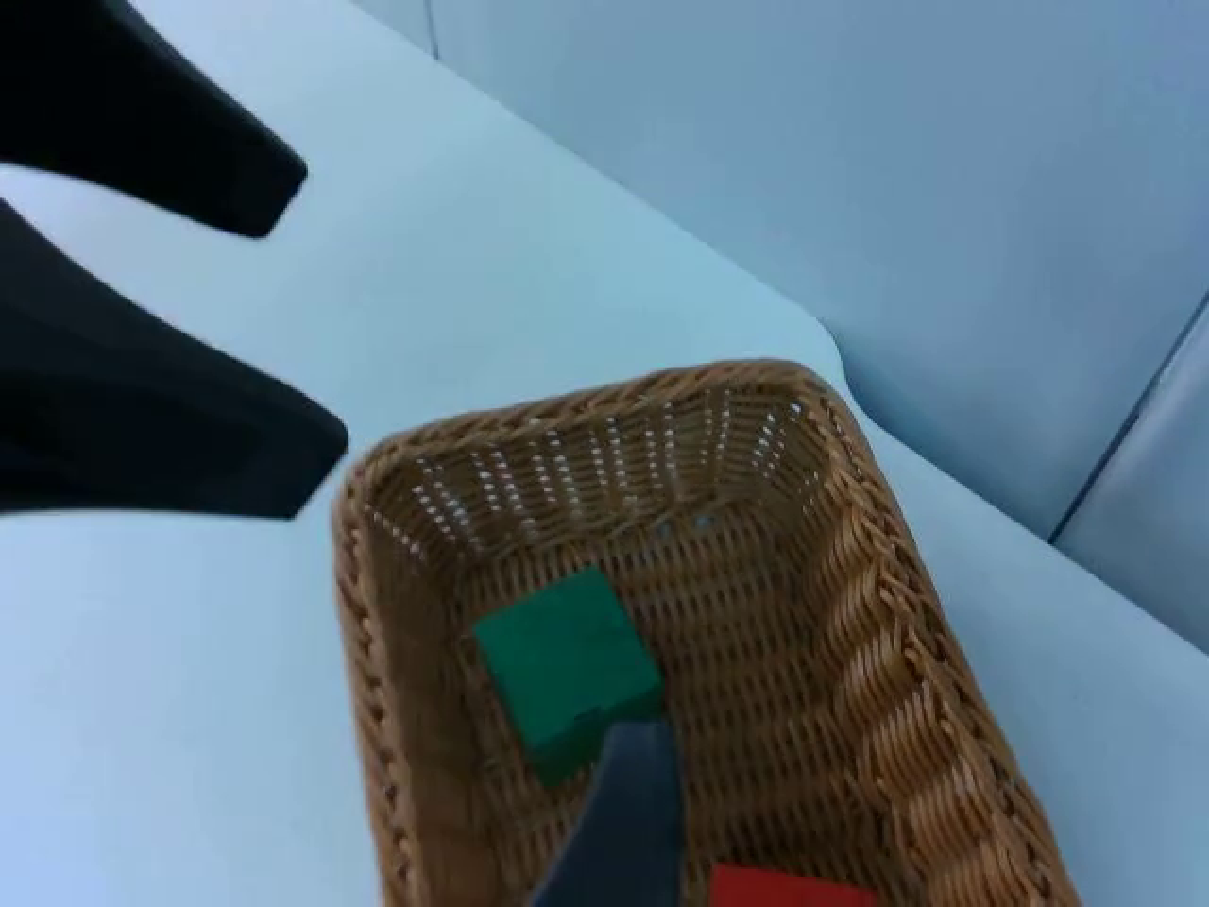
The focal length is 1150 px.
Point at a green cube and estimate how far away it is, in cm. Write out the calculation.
Pixel: (573, 669)
Endpoints: (506, 707), (640, 640)
Span in pixels = sqrt((640 - 506)^2 + (707 - 640)^2) = 150 px
Real span: about 4.9 cm
Distance = focal length * real span / span in pixels = 1150 * 4.9 / 150 = 37.6 cm
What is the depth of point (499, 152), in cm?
58.6
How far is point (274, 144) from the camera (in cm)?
24.7
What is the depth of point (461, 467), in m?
0.427
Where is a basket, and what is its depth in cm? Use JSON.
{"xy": [845, 756], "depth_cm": 41.4}
